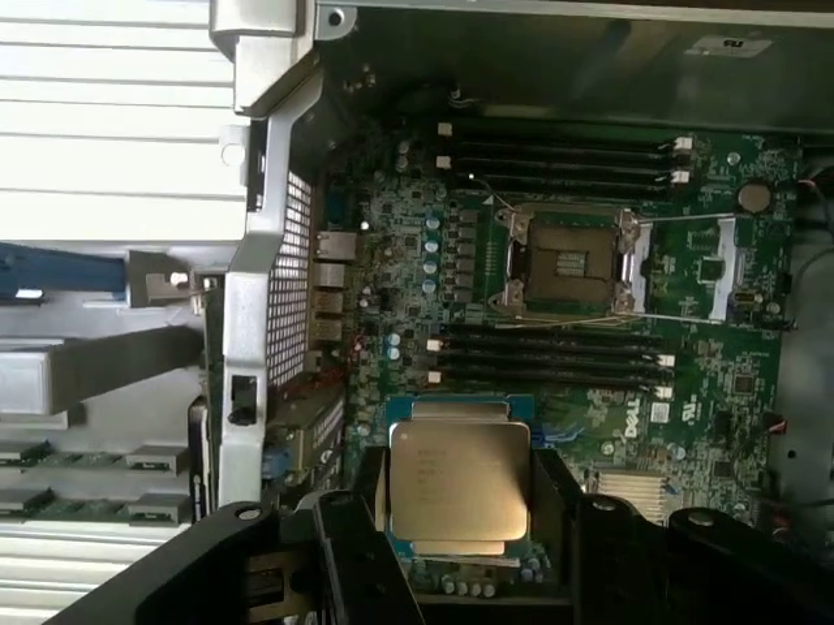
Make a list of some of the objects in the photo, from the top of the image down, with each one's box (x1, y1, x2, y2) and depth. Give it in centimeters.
1. green computer motherboard: [319, 120, 801, 523]; 33.0 cm
2. black RAM slot: [455, 172, 671, 201]; 33.7 cm
3. metal CPU socket: [526, 220, 619, 303]; 33.9 cm
4. black RAM slot: [440, 323, 665, 346]; 34.2 cm
5. black RAM slot: [443, 337, 661, 361]; 34.3 cm
6. black RAM slot: [438, 352, 670, 380]; 34.1 cm
7. black RAM slot: [437, 367, 654, 391]; 34.4 cm
8. metal CPU socket: [390, 422, 530, 543]; 13.8 cm

